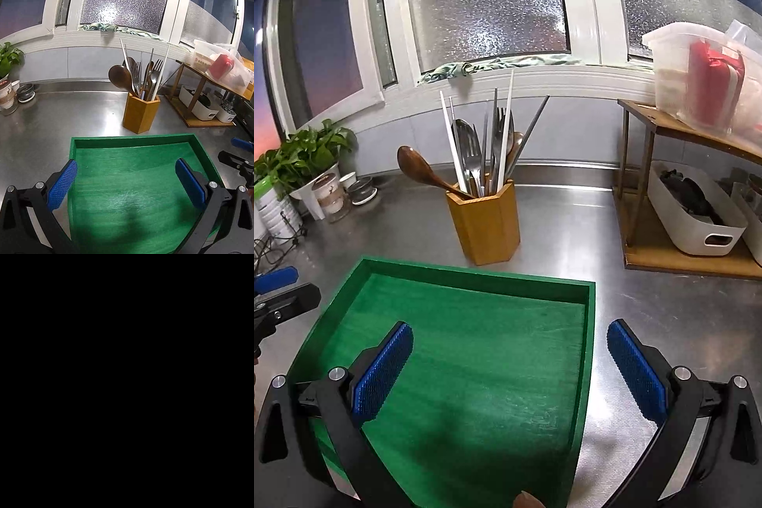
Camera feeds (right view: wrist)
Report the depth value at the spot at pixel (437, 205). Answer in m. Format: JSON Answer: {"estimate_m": 0.483}
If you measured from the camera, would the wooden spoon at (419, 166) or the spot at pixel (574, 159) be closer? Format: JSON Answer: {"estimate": "wooden spoon at (419, 166)"}
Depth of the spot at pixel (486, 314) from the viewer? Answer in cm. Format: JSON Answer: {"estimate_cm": 26.1}
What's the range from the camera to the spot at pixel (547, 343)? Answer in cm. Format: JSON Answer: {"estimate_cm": 22.7}
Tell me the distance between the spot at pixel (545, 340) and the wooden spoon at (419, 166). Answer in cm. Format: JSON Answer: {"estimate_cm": 24.1}
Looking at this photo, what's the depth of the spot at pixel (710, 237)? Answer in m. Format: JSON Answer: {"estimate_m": 0.250}
